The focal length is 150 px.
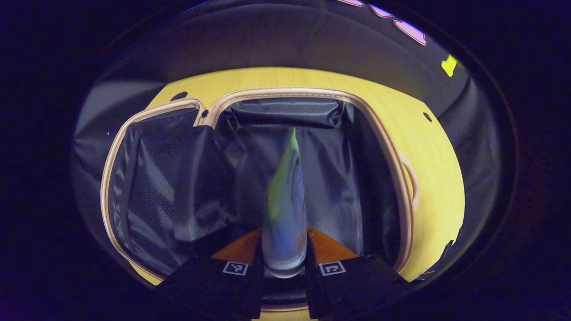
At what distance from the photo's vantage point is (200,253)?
8.4cm

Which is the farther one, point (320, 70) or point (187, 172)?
point (320, 70)

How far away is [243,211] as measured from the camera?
0.171m

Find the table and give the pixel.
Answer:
(428, 178)

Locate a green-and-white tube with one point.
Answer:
(286, 200)

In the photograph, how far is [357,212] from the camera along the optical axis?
0.576 ft

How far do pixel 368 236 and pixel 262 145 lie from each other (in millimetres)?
220

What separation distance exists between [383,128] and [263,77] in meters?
0.315

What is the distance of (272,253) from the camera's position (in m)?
0.081

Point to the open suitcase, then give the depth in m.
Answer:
(312, 178), 0.195 m

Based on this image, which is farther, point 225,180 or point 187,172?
point 225,180

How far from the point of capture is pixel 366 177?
0.591 ft

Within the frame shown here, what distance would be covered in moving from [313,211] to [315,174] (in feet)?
0.191

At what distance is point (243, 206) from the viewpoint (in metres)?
0.174

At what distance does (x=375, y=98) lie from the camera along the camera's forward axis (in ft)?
1.054

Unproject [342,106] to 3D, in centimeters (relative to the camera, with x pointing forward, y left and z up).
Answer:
(19.9, -9.1, 10.4)

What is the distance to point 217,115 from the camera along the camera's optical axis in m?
0.167

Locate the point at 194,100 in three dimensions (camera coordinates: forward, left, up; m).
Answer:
(0.170, 0.141, 0.110)

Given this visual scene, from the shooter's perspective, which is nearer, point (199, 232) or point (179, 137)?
point (199, 232)

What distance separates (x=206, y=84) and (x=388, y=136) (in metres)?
0.427
